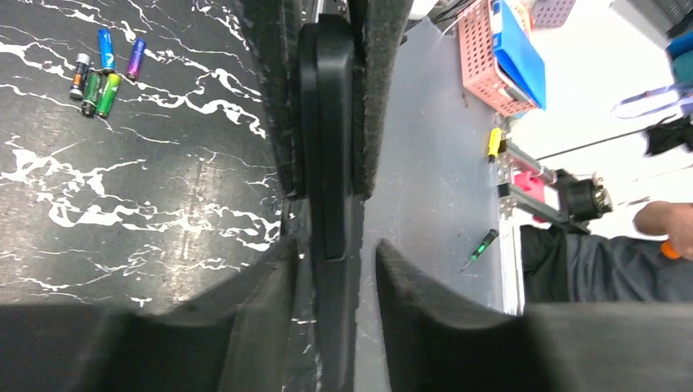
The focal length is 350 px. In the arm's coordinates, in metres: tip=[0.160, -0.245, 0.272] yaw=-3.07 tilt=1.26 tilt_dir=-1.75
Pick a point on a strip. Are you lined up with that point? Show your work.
Strip: at (333, 162)
Where the gripper would land if it went straight down: (174, 277)
Gap right in the image ≈ -0.044 m (measured parallel to the ground, though from here the point appears right of the landing spot)
Gap up in the image ≈ 0.005 m
Image right, in the arm's axes = (cos(yaw), sin(yaw)) = (cos(-3.07), sin(-3.07)) = (-0.997, -0.072)
Image up, in the arm's axes = (-sin(yaw), cos(yaw)) = (0.072, -0.997)
Move = gap right * image right + gap up * image up = -0.044 * (-0.997, -0.072) + 0.005 * (0.072, -0.997) = (0.044, -0.002) m
Goal = tip + move = (0.160, -0.245) + (0.044, -0.002) = (0.204, -0.247) m
Distance to move = sqrt(0.044^2 + (-0.002)^2) = 0.044 m
Lined up (within 0.02 m)? 0.044 >= 0.02, so no
